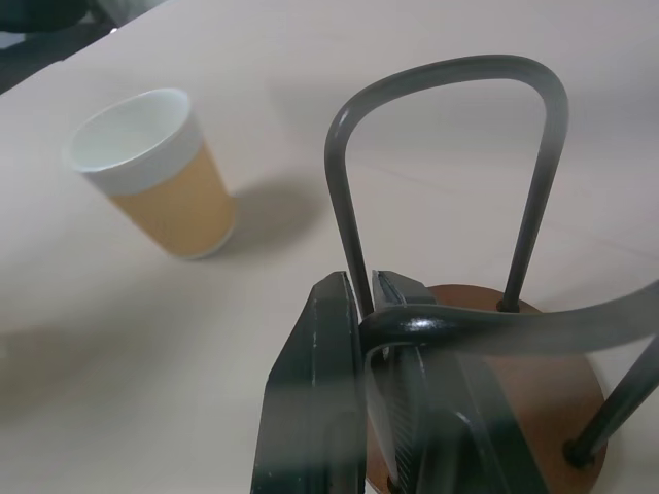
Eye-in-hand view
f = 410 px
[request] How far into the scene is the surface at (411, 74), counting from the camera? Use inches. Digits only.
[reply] 3.0
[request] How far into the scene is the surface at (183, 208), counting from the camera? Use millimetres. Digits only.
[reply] 247
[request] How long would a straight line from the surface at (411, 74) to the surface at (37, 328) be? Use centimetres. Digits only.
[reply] 29.6
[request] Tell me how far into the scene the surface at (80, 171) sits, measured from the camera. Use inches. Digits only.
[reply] 8.5
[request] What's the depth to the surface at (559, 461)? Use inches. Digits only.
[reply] 5.8
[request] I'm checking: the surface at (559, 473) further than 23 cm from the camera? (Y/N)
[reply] N
